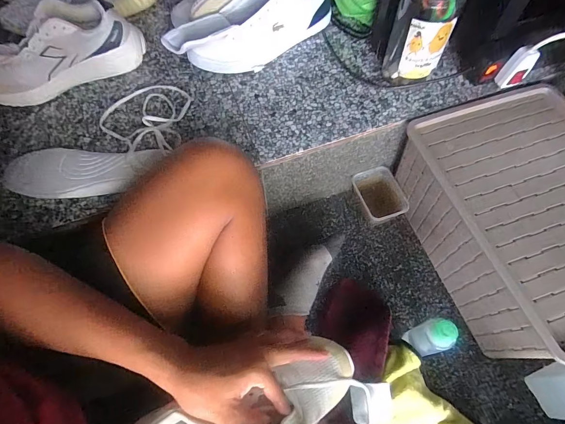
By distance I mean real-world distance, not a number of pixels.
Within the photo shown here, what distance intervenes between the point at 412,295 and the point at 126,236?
0.486m

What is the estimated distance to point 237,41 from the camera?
0.600 metres

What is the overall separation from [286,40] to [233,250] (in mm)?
428

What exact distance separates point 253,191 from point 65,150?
33.2cm

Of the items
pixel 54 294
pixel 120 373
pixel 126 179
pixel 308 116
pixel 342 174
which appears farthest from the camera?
pixel 342 174

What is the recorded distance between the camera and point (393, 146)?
0.626 m

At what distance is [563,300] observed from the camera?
0.430 metres

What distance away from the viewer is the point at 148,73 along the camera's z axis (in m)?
0.630

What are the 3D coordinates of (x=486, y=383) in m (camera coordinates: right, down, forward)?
(0.329, 0.277, 0.542)

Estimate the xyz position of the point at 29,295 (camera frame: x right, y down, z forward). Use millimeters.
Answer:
(-246, 81, 328)

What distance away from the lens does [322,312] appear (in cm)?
59.2

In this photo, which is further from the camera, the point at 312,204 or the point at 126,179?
the point at 312,204

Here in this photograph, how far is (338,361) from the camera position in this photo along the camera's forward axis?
419mm

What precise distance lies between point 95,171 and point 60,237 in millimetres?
122

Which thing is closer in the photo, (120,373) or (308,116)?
(120,373)

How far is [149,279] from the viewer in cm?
41.3

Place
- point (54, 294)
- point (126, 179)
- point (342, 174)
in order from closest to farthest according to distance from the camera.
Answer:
1. point (54, 294)
2. point (126, 179)
3. point (342, 174)

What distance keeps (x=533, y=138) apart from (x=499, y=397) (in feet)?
1.372

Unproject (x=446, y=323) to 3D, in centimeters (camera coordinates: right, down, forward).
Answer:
(22.2, 15.0, 45.5)

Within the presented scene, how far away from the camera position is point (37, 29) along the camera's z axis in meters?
0.544

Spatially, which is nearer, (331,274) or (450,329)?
(450,329)

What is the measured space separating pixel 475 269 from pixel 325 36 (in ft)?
1.662

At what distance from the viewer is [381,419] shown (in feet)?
1.552
